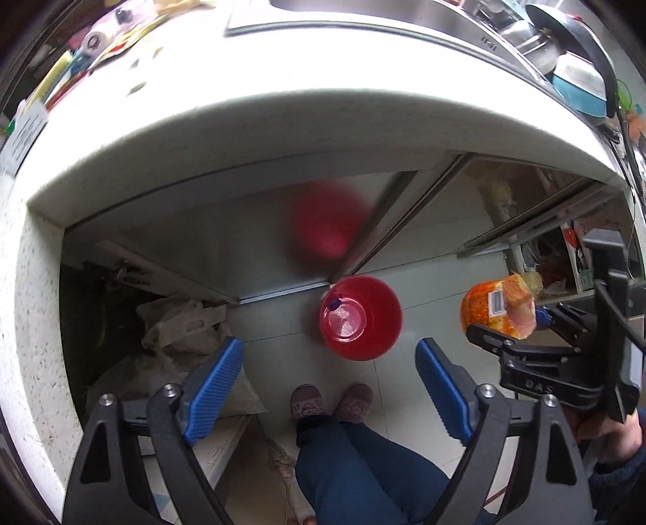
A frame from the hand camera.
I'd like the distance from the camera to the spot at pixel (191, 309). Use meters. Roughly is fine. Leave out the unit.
0.51
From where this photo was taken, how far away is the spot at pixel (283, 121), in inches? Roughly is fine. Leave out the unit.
4
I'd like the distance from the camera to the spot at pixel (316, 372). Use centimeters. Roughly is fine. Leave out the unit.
77
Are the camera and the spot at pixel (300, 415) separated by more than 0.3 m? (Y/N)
Y
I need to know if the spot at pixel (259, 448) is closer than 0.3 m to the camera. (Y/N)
N
